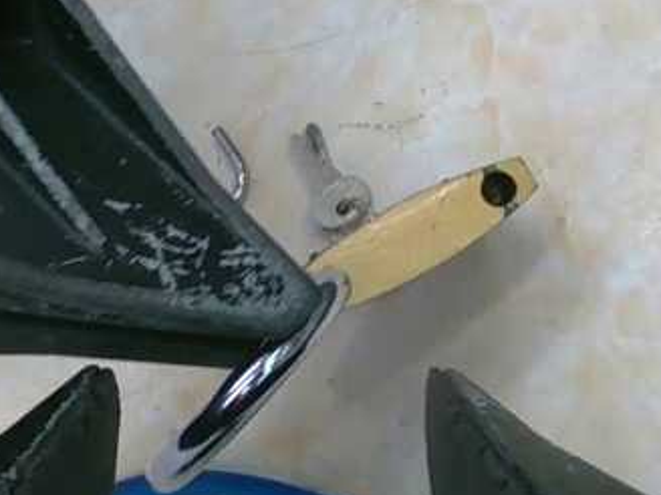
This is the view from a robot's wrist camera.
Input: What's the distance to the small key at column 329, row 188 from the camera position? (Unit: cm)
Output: 29.0 cm.
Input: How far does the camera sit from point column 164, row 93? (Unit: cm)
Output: 35.4 cm.
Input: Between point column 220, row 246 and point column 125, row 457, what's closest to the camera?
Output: Point column 220, row 246.
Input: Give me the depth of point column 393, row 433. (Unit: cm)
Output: 25.9 cm.
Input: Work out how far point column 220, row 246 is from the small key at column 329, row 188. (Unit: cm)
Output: 14.9 cm.
